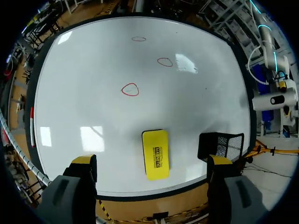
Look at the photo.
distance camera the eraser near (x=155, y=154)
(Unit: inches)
7.1 in.

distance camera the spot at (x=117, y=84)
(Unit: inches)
8.1 in.

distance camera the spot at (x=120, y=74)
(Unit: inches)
8.2 in.

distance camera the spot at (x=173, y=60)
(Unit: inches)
9.3 in.

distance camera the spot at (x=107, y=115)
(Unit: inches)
7.8 in.

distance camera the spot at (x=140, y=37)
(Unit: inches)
8.9 in.

